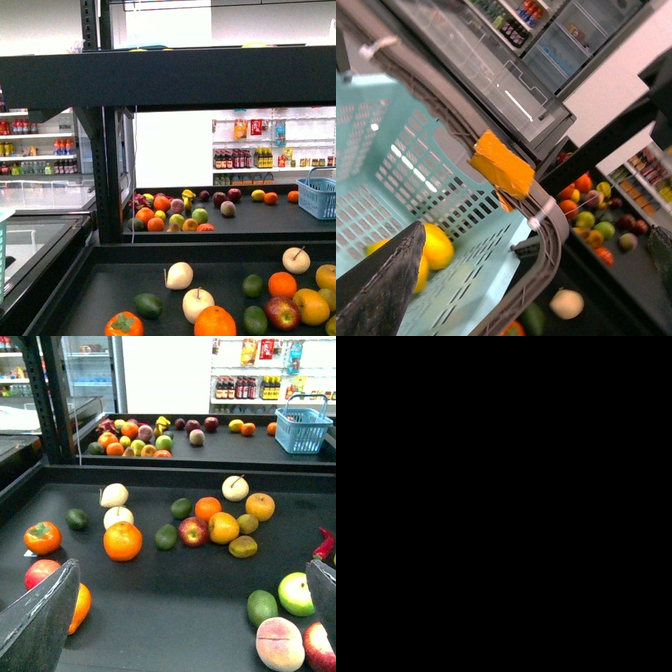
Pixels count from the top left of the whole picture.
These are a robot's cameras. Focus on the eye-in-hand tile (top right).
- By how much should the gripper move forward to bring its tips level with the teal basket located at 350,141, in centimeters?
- 28 cm
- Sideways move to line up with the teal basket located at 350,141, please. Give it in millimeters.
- Left by 233 mm
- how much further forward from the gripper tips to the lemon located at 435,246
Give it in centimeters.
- 24 cm
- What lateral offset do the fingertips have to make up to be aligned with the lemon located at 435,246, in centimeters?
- Left by 12 cm
